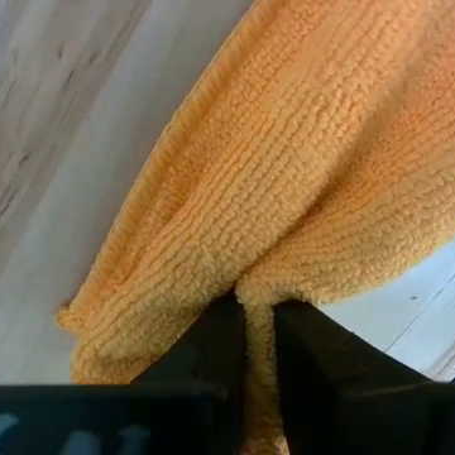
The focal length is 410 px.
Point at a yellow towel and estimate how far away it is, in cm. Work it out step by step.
Position in the image: (376, 111)
Endpoints: (212, 63), (418, 261)
Size in pixels = √((418 - 212)² + (261 - 63)²) = 286 px
Actual size ≈ 6.4 cm
Distance from the camera = focal length × actual size / size in pixels = 410 × 6.4 / 286 = 9.2 cm
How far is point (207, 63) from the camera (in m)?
0.09
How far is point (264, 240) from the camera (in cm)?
9.1
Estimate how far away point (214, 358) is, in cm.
6.6
